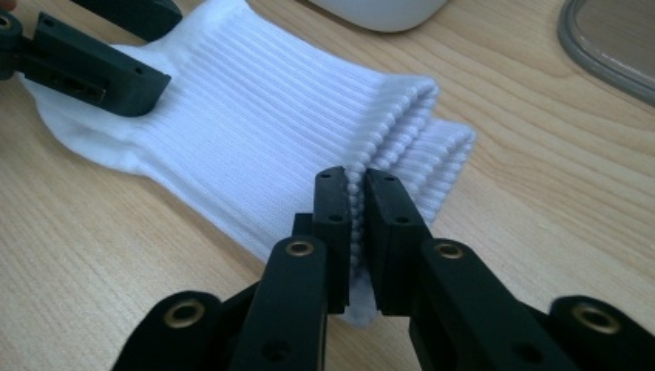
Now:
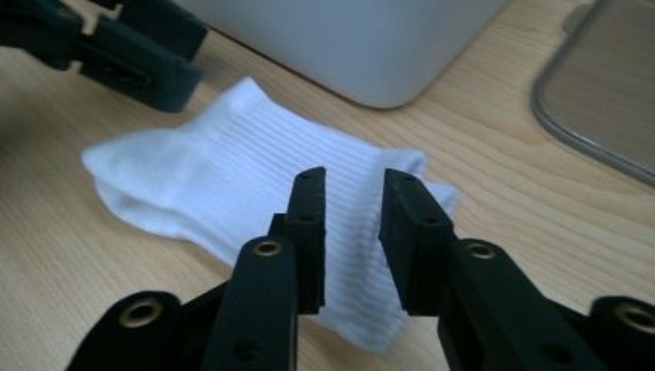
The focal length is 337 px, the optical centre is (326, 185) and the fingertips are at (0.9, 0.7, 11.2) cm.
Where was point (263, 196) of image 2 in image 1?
[238, 130]
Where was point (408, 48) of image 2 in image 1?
out of view
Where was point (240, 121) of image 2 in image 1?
[215, 38]
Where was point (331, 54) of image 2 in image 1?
out of view
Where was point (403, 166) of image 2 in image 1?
[408, 97]
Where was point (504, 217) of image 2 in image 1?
[526, 158]
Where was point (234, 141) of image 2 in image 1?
[207, 63]
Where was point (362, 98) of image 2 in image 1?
[361, 21]
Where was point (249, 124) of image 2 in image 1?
[226, 42]
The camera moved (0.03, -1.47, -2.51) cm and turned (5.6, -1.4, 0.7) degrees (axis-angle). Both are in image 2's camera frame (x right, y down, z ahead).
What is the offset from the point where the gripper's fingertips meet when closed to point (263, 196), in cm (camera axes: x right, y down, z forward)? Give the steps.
Same point in image 1: (238, 130)
Lens distortion: small
With the camera's turn undone = (238, 130) rotated by (-5.6, 1.4, -0.7) degrees = (247, 165)
Parallax in y = 165 - 196 = -31 px
Pixels from centre = 165 - 185 = -20 px
Depth = (focal length * move down - pixels from centre * move ahead) / parallax = (337 * (-1.47) - (-20) * (-2.51)) / (-31) = (-495.39 - 50.2) / (-31) = -545.59 / (-31) = 17.6 cm
Right of the camera = (x - centre x) * depth / focal length = (263 - 326) * 17.6 / 337 = -3.3 cm
Down from the camera = (y - centre y) * depth / focal length = (196 - 185) * 17.6 / 337 = 0.6 cm
Offset = (right, down, depth) - fingertips = (-3.3, 0.6, 17.6) - (0.9, 0.7, 11.2) = (-4.2, -0.1, 6.4) cm
Between the fingers? no
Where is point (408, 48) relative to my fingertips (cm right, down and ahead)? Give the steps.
Same point in image 1: out of view, so can't triangulate
Depth by eye ≈ 16.1 cm
Right of the camera = (x - centre x) * depth / focal length = (408 - 326) * 16.1 / 337 = 3.9 cm
Down from the camera = (y - centre y) * depth / focal length = (48 - 185) * 16.1 / 337 = -6.5 cm
Offset = (right, down, depth) - fingertips = (3.9, -6.5, 16.1) - (0.9, 0.7, 11.2) = (3.0, -7.2, 4.9) cm
Between the fingers? no
